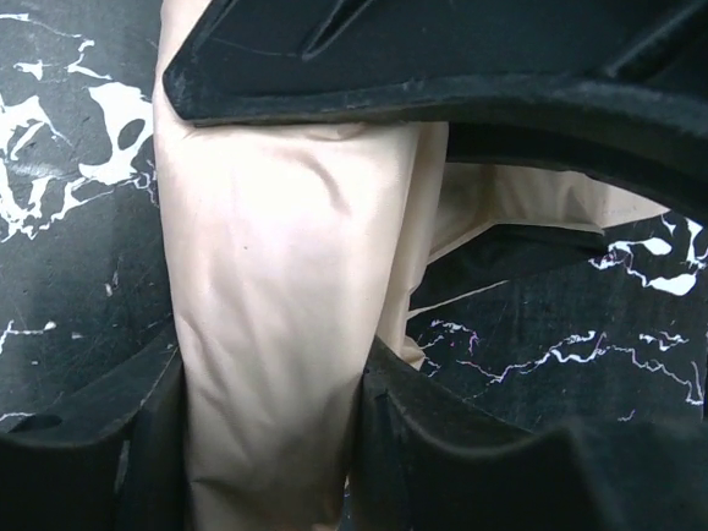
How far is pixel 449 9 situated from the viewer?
0.08 metres

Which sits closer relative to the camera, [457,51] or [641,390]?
[457,51]

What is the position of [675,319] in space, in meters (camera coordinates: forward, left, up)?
(0.236, -0.131, -0.022)

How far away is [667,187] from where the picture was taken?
8.6cm

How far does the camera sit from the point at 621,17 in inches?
2.68

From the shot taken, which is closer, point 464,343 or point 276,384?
point 276,384

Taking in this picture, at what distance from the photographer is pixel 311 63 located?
9.3 centimetres

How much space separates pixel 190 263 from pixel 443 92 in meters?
0.06

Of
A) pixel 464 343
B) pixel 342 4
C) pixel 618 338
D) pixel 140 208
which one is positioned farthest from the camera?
pixel 618 338

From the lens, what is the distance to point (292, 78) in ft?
0.31

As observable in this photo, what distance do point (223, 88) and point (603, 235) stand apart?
16.5cm

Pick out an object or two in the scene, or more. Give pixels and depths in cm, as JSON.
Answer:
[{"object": "compact tan umbrella", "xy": [285, 269], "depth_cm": 9.6}]

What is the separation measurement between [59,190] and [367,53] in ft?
0.30

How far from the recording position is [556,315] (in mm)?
208

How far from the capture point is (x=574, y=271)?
0.21 meters

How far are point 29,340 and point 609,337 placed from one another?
0.20m

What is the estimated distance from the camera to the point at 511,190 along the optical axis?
0.18 metres

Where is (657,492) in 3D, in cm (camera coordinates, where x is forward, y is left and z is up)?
(3.5, -1.9, -1.4)
